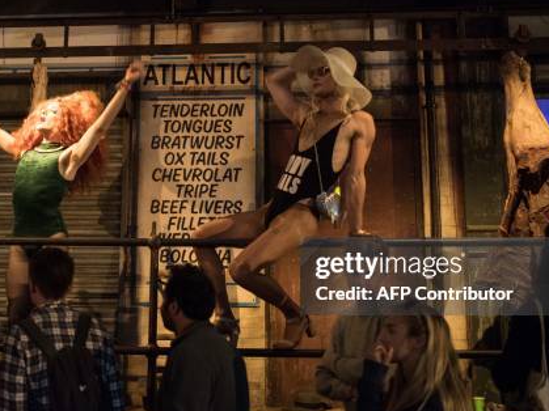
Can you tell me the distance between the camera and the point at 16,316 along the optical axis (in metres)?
3.70

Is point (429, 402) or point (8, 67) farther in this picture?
point (8, 67)

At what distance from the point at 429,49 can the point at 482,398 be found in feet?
10.2

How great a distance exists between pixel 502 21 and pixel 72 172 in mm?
4578

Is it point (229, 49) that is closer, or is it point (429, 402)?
point (429, 402)

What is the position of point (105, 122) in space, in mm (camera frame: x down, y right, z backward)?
(-545, -1106, -4295)

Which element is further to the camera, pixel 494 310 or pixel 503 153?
pixel 503 153

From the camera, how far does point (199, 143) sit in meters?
6.63

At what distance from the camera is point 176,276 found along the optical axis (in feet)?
9.13

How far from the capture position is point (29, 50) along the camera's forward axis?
6045 millimetres

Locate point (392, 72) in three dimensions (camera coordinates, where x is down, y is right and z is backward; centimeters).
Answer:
(-135, 119, -681)

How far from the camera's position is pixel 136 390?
6.30 metres

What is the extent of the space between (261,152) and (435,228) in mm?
1838

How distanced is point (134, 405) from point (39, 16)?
4.06m

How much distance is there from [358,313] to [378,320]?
0.29 meters

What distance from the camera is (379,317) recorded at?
2713 millimetres

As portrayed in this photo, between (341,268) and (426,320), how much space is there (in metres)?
1.16

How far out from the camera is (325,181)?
12.6ft

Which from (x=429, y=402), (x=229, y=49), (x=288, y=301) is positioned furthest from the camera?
(x=229, y=49)

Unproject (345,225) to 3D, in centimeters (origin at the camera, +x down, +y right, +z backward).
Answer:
(19, 66, -629)

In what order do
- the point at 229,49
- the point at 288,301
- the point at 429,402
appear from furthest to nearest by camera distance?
the point at 229,49, the point at 288,301, the point at 429,402

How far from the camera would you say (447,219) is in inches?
260

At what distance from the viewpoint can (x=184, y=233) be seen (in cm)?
654
